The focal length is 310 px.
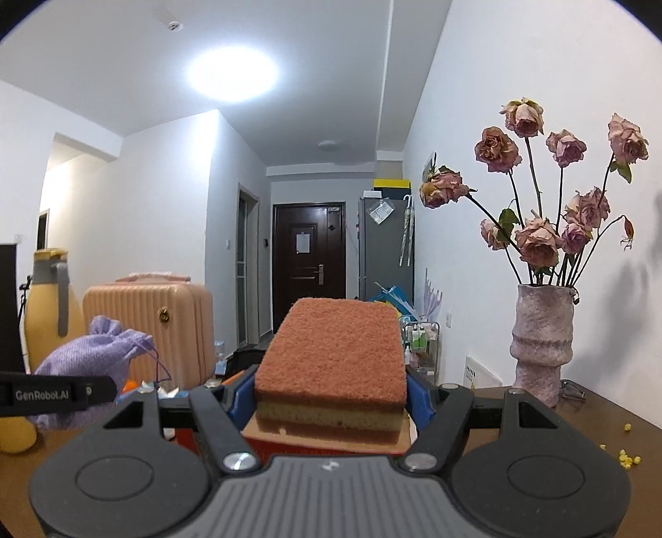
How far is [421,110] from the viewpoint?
2.26 m

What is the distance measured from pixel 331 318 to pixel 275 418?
0.195 ft

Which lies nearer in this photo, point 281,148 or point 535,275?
point 535,275

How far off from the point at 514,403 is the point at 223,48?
2.64 metres

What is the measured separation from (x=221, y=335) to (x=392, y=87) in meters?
2.92

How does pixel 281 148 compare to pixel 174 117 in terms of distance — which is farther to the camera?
pixel 281 148

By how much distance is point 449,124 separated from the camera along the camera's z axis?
1.59 m

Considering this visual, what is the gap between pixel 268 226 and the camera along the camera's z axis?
470.1 cm

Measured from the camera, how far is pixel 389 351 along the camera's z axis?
134mm

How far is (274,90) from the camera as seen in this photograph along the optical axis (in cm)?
238.9

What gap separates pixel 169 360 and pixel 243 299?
3.48 meters

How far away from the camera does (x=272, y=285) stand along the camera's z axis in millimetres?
4926

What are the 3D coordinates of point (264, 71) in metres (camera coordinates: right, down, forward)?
(-0.578, -1.932, 2.058)

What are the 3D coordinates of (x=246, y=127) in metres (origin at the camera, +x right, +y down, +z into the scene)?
(-0.997, -2.005, 3.113)

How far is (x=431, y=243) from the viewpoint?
90.70 inches

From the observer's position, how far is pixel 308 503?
0.04 metres

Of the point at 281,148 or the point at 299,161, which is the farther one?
the point at 299,161

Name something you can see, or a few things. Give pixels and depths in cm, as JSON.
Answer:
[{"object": "sponge", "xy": [331, 364], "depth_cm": 12.7}]
